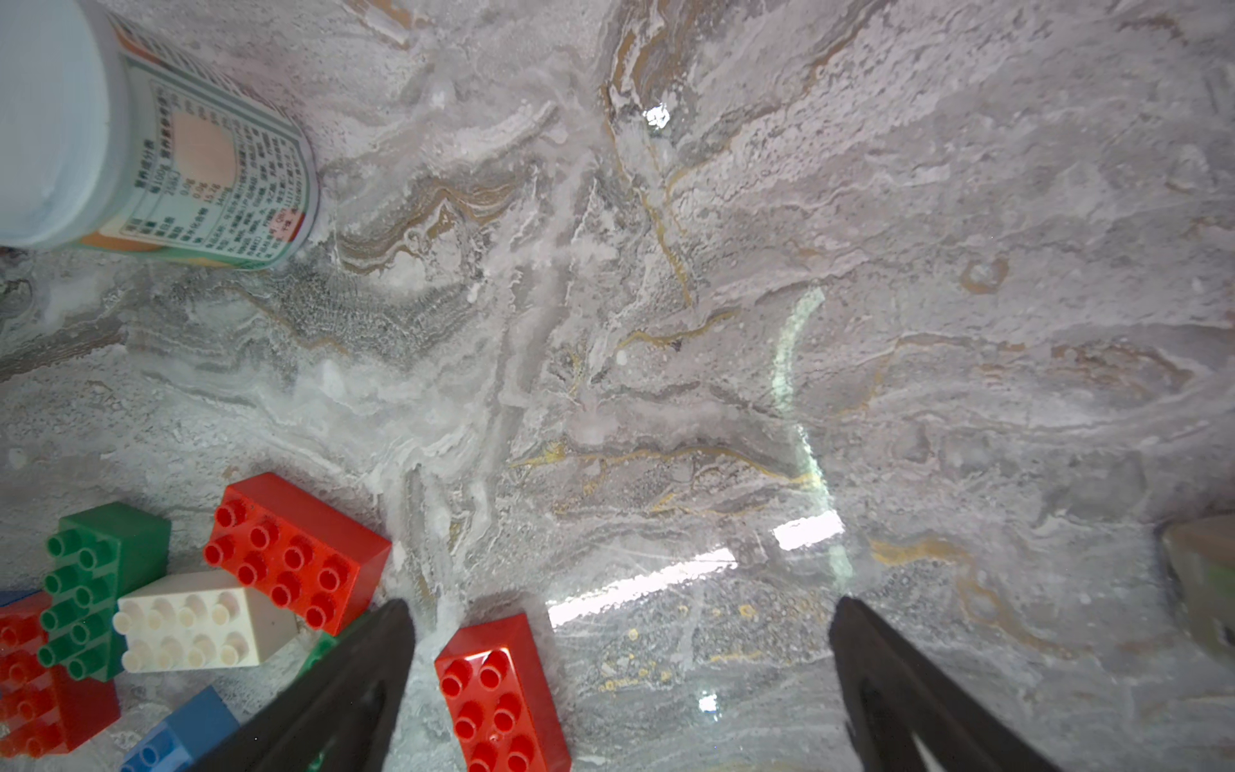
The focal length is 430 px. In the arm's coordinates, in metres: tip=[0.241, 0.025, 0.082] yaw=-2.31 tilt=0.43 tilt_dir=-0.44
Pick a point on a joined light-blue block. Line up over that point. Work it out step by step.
Joined light-blue block: at (203, 722)
Going straight down, the gripper lands at: (646, 509)
Gap right in the image ~ -0.202 m
Gap up in the image ~ -0.103 m
Image right, in the arm's axes = (cos(yaw), sin(yaw)) = (cos(-2.31), sin(-2.31)) = (-0.674, -0.739)
Image up, in the arm's axes = (-sin(yaw), cos(yaw)) = (0.739, -0.674)
Move = gap right * image right + gap up * image up = -0.202 * (-0.674, -0.739) + (-0.103) * (0.739, -0.674) = (0.060, 0.219) m
Target = tip + move = (0.241, 0.025) + (0.060, 0.219) = (0.301, 0.244) m
Distance to move = sqrt(0.060**2 + 0.219**2) = 0.227 m
Lined up before moving (within 0.02 m)? 0.227 >= 0.02, so no
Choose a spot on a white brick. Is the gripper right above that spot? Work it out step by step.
White brick: at (195, 620)
Going straight down, the gripper lands at: (646, 509)
Gap right in the image ~ -0.180 m
Gap up in the image ~ -0.046 m
Image right, in the arm's axes = (cos(yaw), sin(yaw)) = (cos(-2.31), sin(-2.31)) = (-0.674, -0.739)
Image up, in the arm's axes = (-sin(yaw), cos(yaw)) = (0.739, -0.674)
Move = gap right * image right + gap up * image up = -0.180 * (-0.674, -0.739) + (-0.046) * (0.739, -0.674) = (0.087, 0.164) m
Target = tip + move = (0.241, 0.025) + (0.087, 0.164) = (0.328, 0.189) m
Distance to move = sqrt(0.087**2 + 0.164**2) = 0.186 m
Lined up (within 0.02 m)? 0.186 >= 0.02, so no
